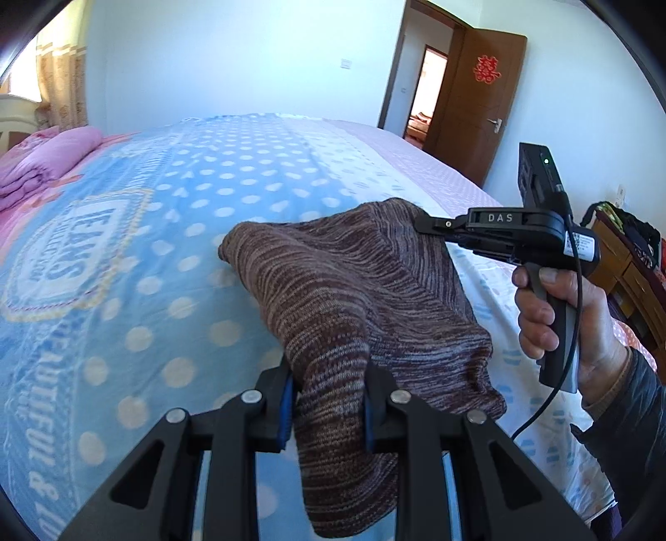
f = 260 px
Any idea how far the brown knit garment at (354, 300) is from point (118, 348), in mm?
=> about 223 millimetres
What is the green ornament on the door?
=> It's red, not green; a cut-out decoration.
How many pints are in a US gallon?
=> Eight pints.
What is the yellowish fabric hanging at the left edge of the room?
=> It is a curtain beside the window.
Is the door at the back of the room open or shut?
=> The door is open.
